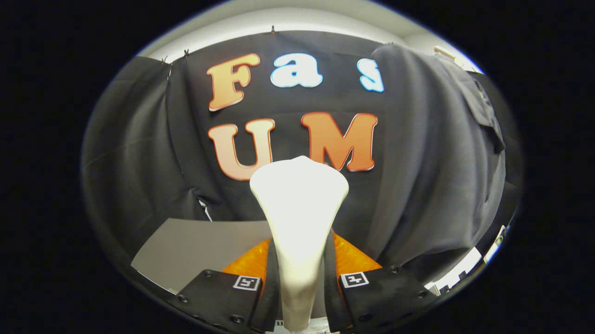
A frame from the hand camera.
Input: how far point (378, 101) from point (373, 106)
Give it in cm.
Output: About 5.3cm
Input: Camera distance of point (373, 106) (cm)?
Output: About 66.7cm
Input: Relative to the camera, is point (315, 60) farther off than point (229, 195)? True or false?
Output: False
